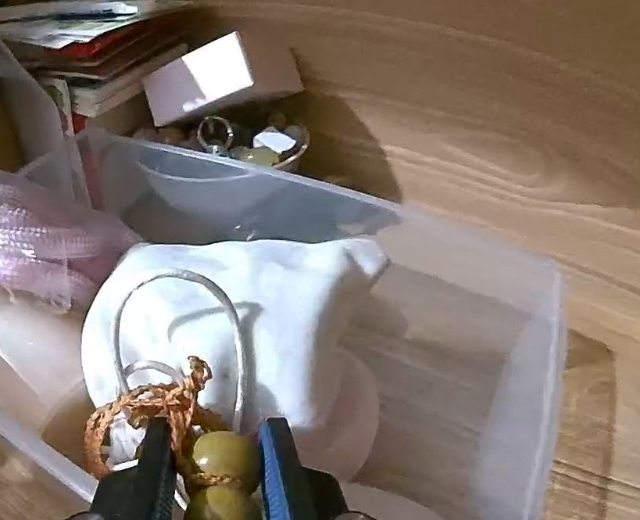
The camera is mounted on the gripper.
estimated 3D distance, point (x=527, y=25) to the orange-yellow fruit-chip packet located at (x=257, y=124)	Not in this picture
olive gourd charm position in the image	(x=220, y=490)
